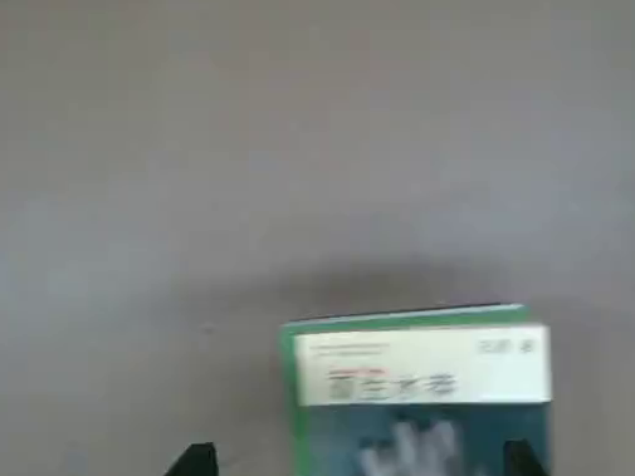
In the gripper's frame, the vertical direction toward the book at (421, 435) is down.
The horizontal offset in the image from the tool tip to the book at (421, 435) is 1.1 in right.
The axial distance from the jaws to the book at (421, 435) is 6.7 in.
